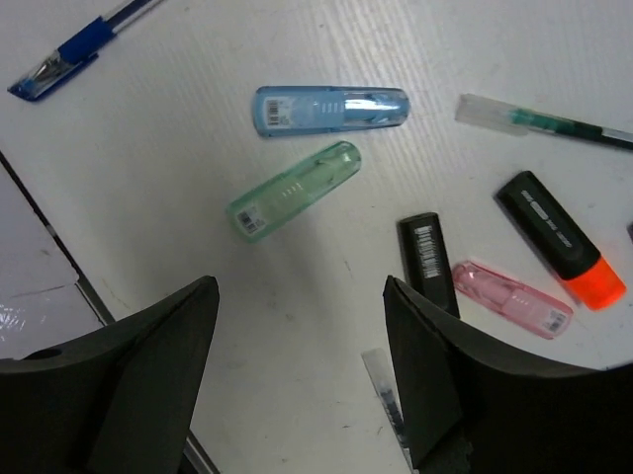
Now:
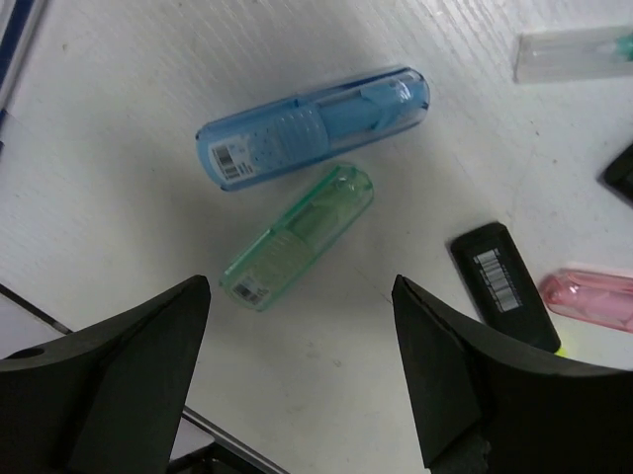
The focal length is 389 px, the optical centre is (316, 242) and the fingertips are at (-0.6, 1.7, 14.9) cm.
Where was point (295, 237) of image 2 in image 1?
[299, 185]
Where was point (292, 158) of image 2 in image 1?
[317, 123]
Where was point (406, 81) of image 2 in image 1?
[398, 97]
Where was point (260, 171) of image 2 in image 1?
[293, 125]
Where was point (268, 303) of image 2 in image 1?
[260, 235]
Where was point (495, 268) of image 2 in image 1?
[427, 240]
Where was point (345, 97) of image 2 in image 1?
[361, 95]
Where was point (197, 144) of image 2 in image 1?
[256, 96]
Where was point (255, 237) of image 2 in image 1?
[268, 178]
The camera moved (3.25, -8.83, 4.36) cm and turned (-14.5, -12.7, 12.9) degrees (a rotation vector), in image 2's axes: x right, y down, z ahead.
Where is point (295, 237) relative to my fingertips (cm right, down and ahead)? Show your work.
Same point in image 1: (299, 185)
Lens distortion: small
With the camera's turn undone = (299, 185) rotated by (14.5, 12.7, -12.9) degrees = (362, 73)
Parallax in y = 73 - 237 = -164 px
Pixels from centre = 73 - 242 = -169 px
Depth = (focal length * move down - pixels from centre * move ahead) / parallax = (389 * (-8.83) - (-169) * 4.36) / (-164) = (-3434.87 - (-736.84)) / (-164) = -2698.03 / (-164) = 16.5 cm
Right of the camera = (x - centre x) * depth / focal length = (295 - 316) * 16.5 / 389 = -0.9 cm
Down from the camera = (y - centre y) * depth / focal length = (237 - 242) * 16.5 / 389 = -0.2 cm
From the fingertips = (right, down, depth) - fingertips = (-0.9, -0.2, 16.5) - (-0.6, 1.7, 14.9) = (-0.3, -1.9, 1.6) cm
Between the fingers? no
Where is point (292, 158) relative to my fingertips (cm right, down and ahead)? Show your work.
Same point in image 1: (317, 123)
Lens distortion: small
With the camera's turn undone = (317, 123) rotated by (14.5, 12.7, -12.9) degrees = (367, -7)
Parallax in y = -7 - 158 = -165 px
Pixels from centre = -7 - 242 = -249 px
Depth = (focal length * move down - pixels from centre * move ahead) / parallax = (389 * (-8.83) - (-249) * 4.36) / (-165) = (-3434.87 - (-1085.64)) / (-165) = -2349.23 / (-165) = 14.2 cm
Right of the camera = (x - centre x) * depth / focal length = (292 - 316) * 14.2 / 389 = -0.9 cm
Down from the camera = (y - centre y) * depth / focal length = (158 - 242) * 14.2 / 389 = -3.1 cm
From the fingertips = (right, down, depth) - fingertips = (-0.9, -3.1, 14.2) - (-0.6, 1.7, 14.9) = (-0.3, -4.8, -0.7) cm
Between the fingers? no
